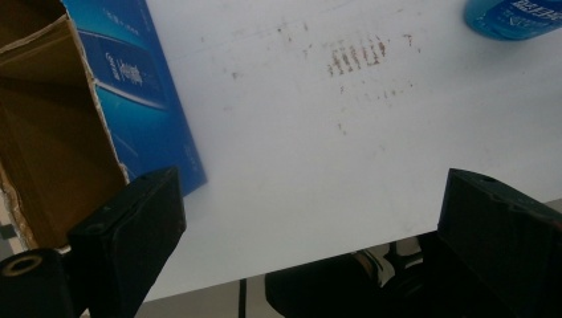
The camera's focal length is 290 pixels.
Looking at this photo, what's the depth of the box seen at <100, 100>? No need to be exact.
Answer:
roughly 8 inches
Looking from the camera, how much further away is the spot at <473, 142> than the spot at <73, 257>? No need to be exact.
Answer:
roughly 12 inches
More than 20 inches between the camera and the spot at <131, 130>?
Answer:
no
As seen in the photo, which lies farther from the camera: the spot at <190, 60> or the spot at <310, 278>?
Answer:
the spot at <310, 278>
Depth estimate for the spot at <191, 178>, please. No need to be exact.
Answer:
roughly 13 inches
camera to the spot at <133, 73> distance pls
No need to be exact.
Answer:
roughly 10 inches
